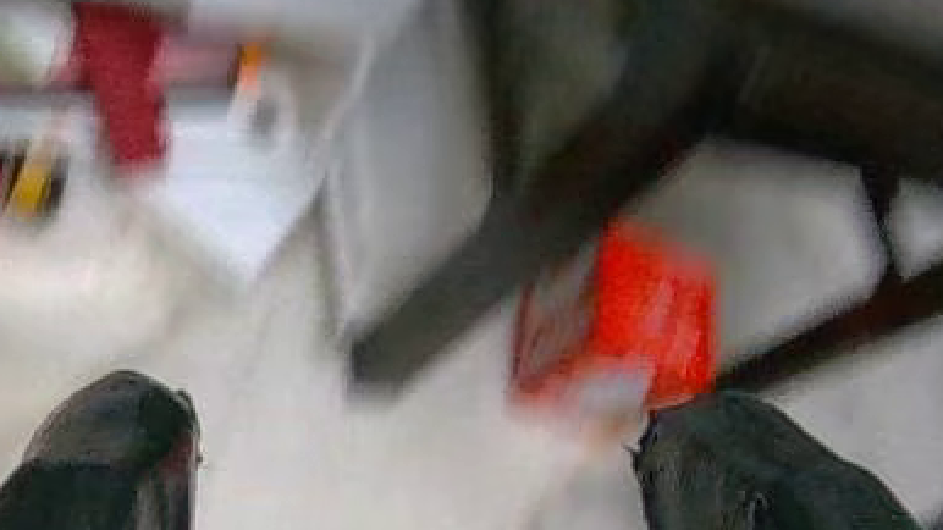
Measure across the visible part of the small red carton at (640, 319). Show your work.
True span ≈ 15.6 cm
Edge pixels: (519, 319), (714, 319)
Span in the image = 714 - 519 = 195 px
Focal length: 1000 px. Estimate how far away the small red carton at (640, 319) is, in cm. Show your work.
Distance from the camera = focal length × true span / span in the image = 1000 × 15.6 / 195 = 80.0 cm
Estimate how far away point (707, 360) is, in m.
0.798
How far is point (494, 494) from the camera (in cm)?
81.8
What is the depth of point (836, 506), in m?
0.074
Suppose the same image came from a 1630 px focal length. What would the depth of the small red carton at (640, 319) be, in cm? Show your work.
Distance from the camera = focal length × true span / span in the image = 1630 × 15.6 / 195 = 130.4 cm
